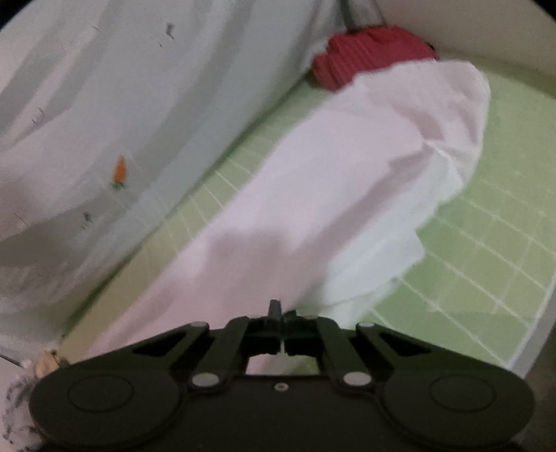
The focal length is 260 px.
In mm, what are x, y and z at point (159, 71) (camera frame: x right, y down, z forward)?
(-226, -304, 362)

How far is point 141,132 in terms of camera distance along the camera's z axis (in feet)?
1.31

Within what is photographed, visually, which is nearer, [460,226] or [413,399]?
[413,399]

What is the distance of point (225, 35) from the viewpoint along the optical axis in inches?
15.06

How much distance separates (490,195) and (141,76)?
1.815 ft

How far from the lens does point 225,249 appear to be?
342 mm

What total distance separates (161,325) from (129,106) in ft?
1.25

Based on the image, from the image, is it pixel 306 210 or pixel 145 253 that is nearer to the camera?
pixel 306 210

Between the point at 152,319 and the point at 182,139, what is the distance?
0.34 meters

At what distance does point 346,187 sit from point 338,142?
0.259 feet

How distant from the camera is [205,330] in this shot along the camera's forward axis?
0.272 feet

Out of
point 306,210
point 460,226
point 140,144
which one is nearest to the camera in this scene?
point 460,226

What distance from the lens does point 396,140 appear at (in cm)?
28.5

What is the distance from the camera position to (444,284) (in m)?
0.19

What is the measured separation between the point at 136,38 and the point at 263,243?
44.0 cm

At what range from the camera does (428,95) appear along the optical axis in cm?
27.3

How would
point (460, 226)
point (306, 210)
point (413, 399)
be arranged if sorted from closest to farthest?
1. point (413, 399)
2. point (460, 226)
3. point (306, 210)

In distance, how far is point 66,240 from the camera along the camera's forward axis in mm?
413

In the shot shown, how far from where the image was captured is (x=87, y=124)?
1.095 ft

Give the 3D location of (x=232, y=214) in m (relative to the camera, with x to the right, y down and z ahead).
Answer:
(-0.073, -0.035, 0.364)

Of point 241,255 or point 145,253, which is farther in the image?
point 145,253

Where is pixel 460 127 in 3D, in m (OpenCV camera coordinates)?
(0.198, -0.124, 0.220)

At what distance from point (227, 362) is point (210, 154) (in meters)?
0.52
